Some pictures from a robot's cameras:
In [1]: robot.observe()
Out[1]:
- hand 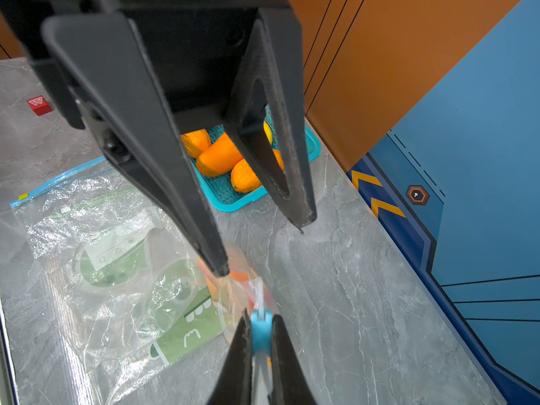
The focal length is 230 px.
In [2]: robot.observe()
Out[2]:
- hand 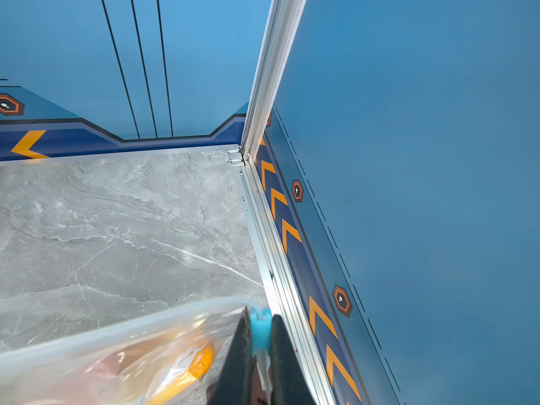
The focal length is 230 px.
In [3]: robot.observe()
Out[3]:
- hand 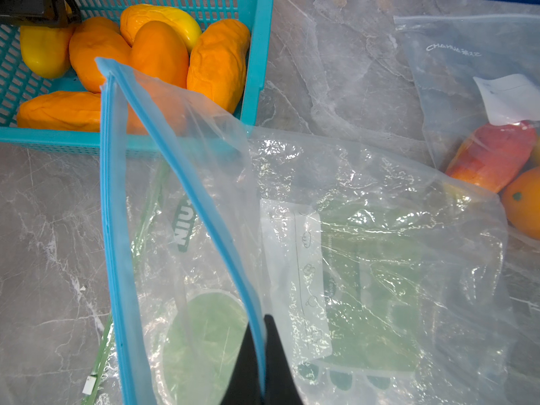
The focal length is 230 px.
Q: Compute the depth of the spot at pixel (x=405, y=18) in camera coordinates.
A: Around 13.9 inches
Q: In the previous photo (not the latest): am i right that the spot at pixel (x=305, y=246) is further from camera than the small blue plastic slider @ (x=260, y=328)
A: Yes
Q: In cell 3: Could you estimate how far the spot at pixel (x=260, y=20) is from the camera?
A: Around 8.6 inches
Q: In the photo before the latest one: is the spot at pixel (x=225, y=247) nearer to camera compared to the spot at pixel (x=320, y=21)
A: No
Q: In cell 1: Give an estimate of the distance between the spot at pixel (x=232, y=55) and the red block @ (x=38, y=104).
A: Around 24.1 inches
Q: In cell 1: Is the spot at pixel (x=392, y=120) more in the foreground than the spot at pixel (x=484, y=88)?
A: No
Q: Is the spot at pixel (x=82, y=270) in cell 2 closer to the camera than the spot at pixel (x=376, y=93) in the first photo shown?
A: Yes
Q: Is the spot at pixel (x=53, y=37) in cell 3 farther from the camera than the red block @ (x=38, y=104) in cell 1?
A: No
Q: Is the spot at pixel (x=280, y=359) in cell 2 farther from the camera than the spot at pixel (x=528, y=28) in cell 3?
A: No
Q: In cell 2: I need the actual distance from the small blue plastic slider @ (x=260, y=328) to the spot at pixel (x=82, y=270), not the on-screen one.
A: Around 17.3 inches
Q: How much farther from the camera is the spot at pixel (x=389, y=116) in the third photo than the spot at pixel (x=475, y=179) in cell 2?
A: 4.7 inches
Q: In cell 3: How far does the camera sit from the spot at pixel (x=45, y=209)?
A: Around 11.3 inches
